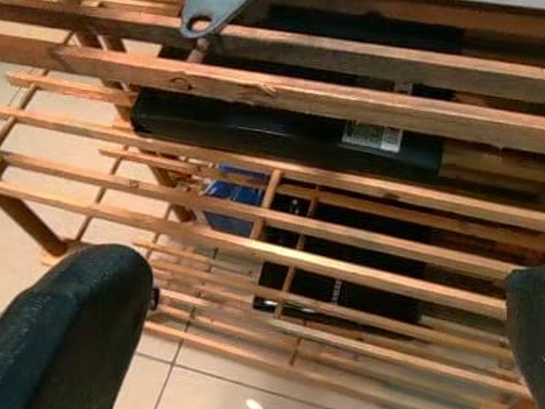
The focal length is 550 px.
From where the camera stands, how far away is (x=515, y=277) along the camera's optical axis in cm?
10.0

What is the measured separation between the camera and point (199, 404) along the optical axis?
2.567ft

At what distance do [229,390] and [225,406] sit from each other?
0.92 inches

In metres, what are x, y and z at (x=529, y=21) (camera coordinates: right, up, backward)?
(0.113, 0.080, -0.242)

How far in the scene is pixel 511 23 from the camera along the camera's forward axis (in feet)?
0.806

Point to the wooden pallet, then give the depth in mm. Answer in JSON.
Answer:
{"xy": [296, 98], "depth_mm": 237}

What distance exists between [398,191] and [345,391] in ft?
1.637

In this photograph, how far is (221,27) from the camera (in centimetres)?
26.1

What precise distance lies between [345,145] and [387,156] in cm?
2.9

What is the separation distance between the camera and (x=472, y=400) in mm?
721

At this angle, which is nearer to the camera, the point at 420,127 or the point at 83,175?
the point at 420,127

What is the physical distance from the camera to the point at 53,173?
1.565ft

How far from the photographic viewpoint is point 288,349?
30.78 inches

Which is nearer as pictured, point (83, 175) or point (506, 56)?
point (506, 56)

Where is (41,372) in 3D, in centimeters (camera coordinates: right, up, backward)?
(-2.7, -2.0, -6.3)

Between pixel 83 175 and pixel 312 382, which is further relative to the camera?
pixel 312 382

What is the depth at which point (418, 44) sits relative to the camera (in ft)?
0.894

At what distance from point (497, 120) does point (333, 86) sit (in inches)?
2.67
